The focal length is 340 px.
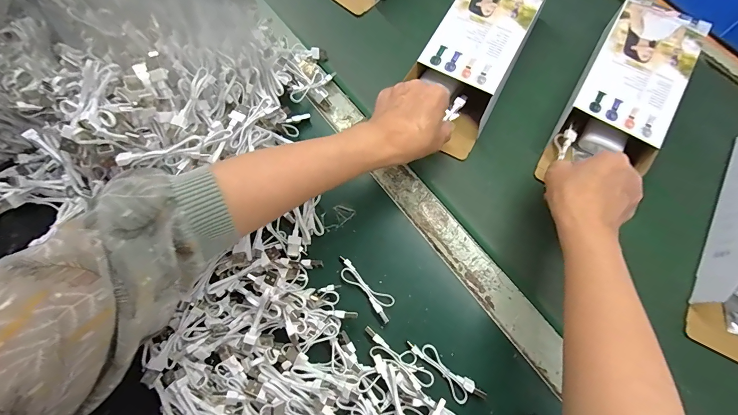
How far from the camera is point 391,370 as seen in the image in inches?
12.48

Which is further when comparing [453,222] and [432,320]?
[453,222]

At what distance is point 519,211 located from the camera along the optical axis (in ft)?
1.292

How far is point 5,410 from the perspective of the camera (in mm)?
152

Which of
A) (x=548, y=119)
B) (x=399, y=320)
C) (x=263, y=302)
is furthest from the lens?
(x=548, y=119)

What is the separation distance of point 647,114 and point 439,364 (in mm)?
345

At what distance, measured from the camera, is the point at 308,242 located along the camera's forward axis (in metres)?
0.370

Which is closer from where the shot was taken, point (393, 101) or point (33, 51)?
point (393, 101)

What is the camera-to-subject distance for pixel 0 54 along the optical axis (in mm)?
359

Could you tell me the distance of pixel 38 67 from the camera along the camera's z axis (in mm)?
381

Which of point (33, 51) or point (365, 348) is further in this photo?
point (33, 51)

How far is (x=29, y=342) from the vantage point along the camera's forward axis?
0.163m

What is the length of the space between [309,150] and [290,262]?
132 millimetres

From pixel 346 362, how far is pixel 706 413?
0.496 meters

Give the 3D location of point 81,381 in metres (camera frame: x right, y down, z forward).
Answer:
(-0.166, 0.100, 0.195)

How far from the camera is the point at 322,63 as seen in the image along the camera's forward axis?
1.515 ft

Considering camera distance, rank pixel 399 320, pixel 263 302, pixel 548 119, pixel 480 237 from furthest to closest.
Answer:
pixel 548 119 → pixel 480 237 → pixel 399 320 → pixel 263 302

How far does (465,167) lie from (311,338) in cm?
25.9

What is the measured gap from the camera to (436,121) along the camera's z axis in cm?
31.9

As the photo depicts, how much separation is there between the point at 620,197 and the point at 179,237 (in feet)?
1.160

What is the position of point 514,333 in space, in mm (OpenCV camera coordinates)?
(148, 129, 345)

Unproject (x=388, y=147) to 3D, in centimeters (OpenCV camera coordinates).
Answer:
(1.7, -5.3, 29.5)

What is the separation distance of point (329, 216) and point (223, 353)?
0.560 feet
